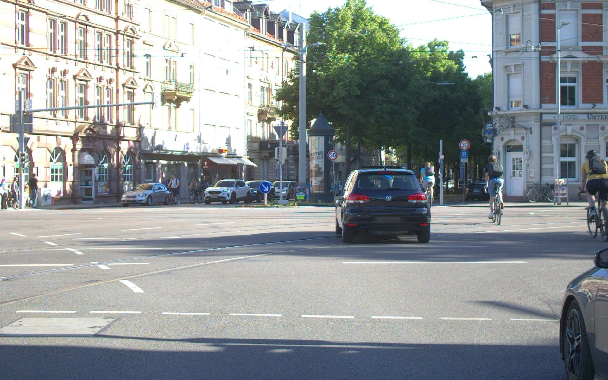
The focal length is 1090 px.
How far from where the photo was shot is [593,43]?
5746 centimetres

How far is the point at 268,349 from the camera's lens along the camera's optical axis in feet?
29.2

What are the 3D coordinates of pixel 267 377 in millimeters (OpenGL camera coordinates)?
(-253, -1378, -7847)

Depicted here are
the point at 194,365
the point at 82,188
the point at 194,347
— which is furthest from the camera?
the point at 82,188

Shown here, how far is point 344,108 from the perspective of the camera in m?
70.4

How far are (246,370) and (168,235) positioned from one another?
621 inches

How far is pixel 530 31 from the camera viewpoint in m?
58.4

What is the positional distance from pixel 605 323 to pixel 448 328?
3.70 m

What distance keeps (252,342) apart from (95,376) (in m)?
1.88

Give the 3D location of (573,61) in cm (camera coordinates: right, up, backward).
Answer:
(1439, 654, -5752)

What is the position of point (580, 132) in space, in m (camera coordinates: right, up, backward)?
(14.73, 2.85, -57.44)

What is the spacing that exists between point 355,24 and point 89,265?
53.6m

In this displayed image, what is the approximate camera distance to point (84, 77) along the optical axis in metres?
67.9

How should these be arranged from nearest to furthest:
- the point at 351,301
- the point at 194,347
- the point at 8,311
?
the point at 194,347
the point at 8,311
the point at 351,301

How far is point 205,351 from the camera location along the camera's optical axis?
28.9ft

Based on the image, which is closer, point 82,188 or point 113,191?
point 82,188

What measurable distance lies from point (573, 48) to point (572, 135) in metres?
4.57

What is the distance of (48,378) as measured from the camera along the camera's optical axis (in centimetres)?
760

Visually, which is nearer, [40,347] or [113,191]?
[40,347]

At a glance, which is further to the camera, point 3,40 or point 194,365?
point 3,40

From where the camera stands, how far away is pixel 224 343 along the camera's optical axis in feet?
30.1

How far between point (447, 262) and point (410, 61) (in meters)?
52.6

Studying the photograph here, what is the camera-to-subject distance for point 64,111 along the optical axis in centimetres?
6579
